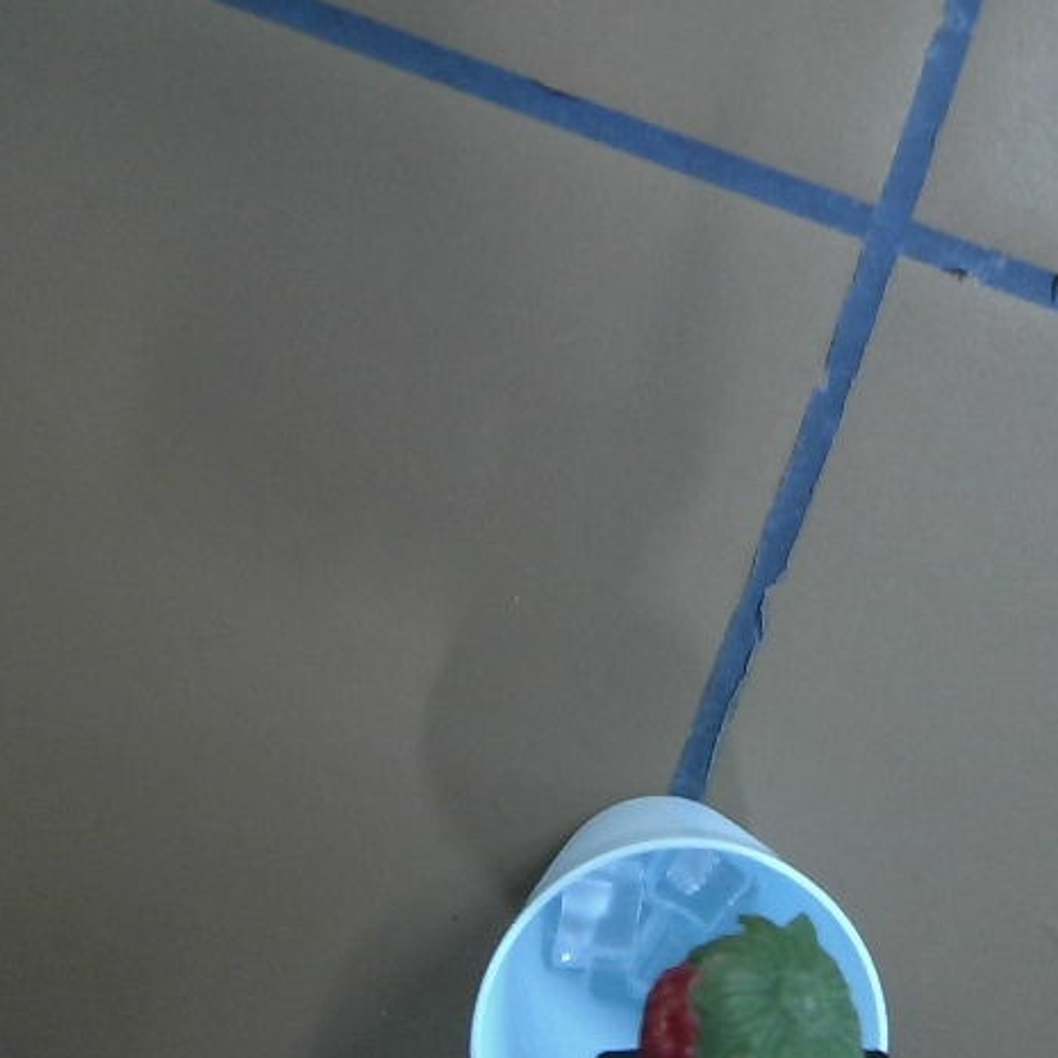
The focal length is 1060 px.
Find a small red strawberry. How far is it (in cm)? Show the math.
Position in the image: (754, 1013)
Edges: (647, 1001), (852, 1001)
Size in pixels = 852 - 647 = 205 px
Physical size ≈ 2.7 cm
Depth = focal length * physical size / size in pixels = 1060 * 2.7 / 205 = 14.0 cm
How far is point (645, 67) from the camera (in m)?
0.280
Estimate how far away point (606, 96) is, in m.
0.279
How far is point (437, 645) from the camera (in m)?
0.275
